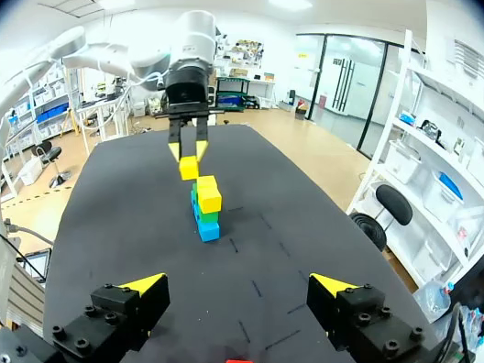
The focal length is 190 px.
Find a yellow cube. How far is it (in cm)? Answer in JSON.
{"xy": [209, 196], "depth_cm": 29.0}
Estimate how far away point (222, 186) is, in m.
0.462
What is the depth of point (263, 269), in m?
0.308
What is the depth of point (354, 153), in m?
2.997
